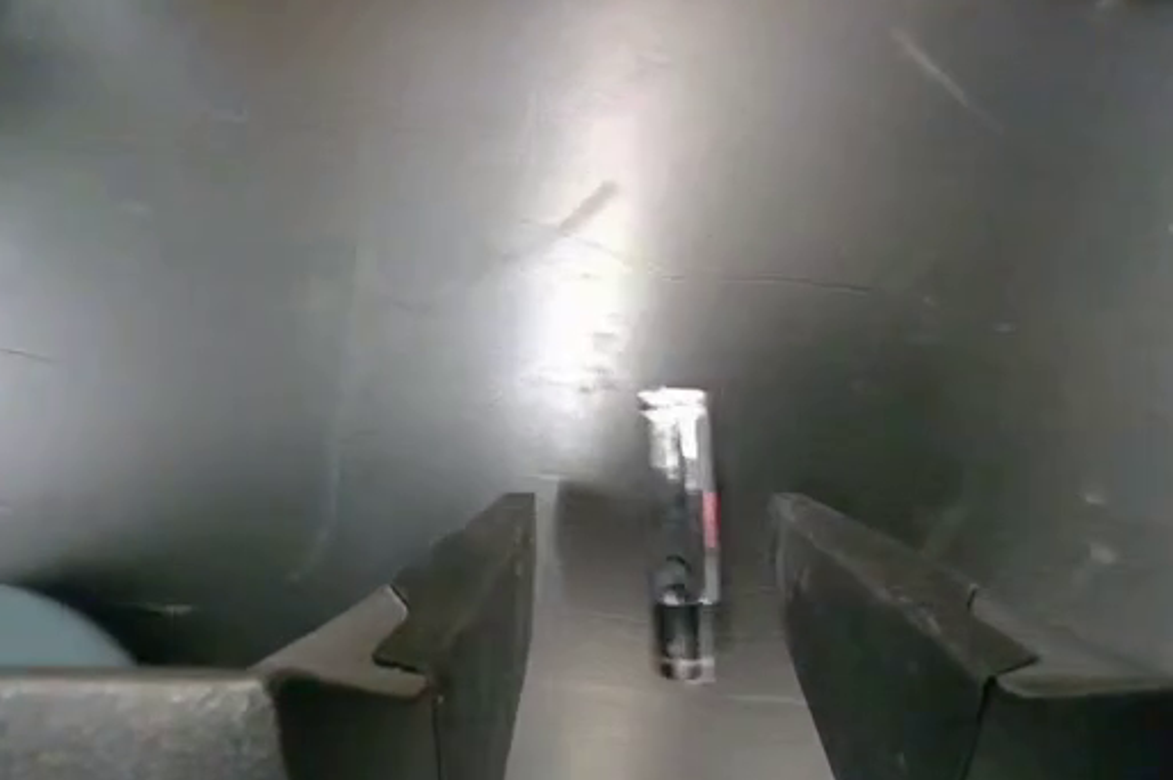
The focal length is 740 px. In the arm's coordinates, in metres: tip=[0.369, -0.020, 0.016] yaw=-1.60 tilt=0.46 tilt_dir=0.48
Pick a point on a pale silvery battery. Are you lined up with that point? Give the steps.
Pale silvery battery: pixel (676, 473)
Where the gripper would land: (664, 518)
Error right in the picture ≈ 0.002 m
Error up in the picture ≈ 0.008 m
Picture right, in the arm's axes = (cos(yaw), sin(yaw)) = (cos(-1.60), sin(-1.60)) = (-0.029, -1.000)
Picture up, in the arm's axes = (-sin(yaw), cos(yaw)) = (1.000, -0.029)
Move = error right × picture right + error up × picture up = 0.002 × (-0.029, -1.000) + 0.008 × (1.000, -0.029) = (0.008, -0.002) m
Goal = tip + move = (0.369, -0.020) + (0.008, -0.002) = (0.377, -0.022) m
Distance to move = √(0.008² + (-0.002)²) = 0.008 m
Lined up (within 0.02 m)? 0.008 < 0.02, so yes
